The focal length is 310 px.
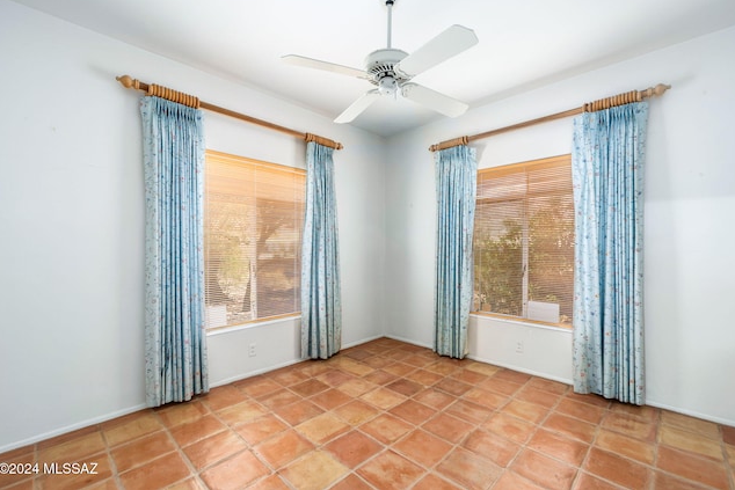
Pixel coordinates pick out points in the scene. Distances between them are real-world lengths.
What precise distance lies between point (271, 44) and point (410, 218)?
2565 mm

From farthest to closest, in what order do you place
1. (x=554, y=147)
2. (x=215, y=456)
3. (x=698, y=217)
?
(x=554, y=147) → (x=698, y=217) → (x=215, y=456)

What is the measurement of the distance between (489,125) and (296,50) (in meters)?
2.17

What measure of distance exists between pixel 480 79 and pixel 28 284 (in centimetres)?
388

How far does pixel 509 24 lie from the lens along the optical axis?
2.18 metres

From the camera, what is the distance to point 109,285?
2.34 m

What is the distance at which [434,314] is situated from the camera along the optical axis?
384cm

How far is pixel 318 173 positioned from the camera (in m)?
3.59

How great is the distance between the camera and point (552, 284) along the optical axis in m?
3.07

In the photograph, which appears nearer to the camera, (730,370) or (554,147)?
(730,370)

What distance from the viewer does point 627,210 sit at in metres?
2.55

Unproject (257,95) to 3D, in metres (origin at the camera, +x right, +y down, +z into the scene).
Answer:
(-1.12, -1.53, 3.17)

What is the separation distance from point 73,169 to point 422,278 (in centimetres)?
354

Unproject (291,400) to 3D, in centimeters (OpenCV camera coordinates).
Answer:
(-65, 133, 267)

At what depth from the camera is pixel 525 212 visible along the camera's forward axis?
128 inches

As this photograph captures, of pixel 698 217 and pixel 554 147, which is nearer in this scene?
pixel 698 217

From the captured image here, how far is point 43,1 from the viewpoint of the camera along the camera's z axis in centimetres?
200

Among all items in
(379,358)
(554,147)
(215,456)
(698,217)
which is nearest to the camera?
(215,456)

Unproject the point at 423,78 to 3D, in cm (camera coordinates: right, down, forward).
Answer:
(53, -156, 291)

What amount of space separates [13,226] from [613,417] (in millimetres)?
4402

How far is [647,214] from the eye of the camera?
2550 millimetres

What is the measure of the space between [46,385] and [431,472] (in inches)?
101
